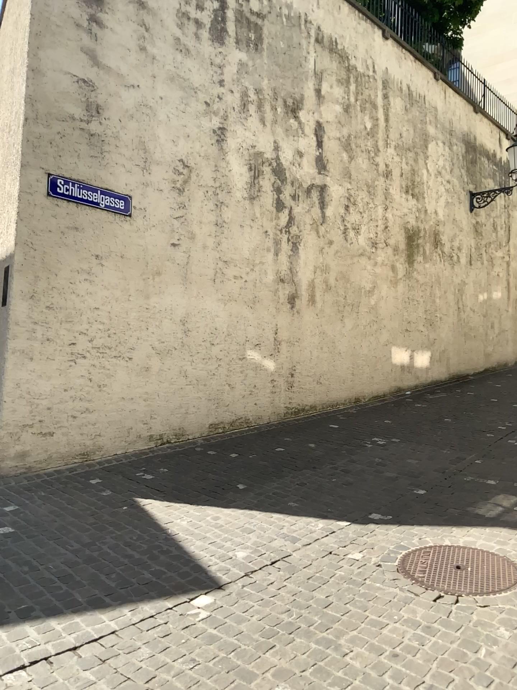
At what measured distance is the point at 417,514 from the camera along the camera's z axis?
448cm

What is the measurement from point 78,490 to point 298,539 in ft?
6.26

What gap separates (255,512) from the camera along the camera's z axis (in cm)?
455

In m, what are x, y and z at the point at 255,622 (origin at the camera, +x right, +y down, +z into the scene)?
(-0.02, 1.40, 2.88)

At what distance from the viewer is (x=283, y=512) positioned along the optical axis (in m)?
4.58

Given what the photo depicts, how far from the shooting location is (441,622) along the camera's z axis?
9.53 feet

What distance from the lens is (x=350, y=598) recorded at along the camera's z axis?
3.13 metres

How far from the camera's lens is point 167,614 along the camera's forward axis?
296 cm

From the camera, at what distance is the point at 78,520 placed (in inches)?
162

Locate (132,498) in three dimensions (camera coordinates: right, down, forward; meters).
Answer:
(-1.02, 1.24, 4.58)

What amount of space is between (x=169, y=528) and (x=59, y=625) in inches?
51.0

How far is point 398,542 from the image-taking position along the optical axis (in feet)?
13.0

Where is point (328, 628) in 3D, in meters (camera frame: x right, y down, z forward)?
(0.34, 1.40, 2.83)

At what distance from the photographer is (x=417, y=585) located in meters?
3.30
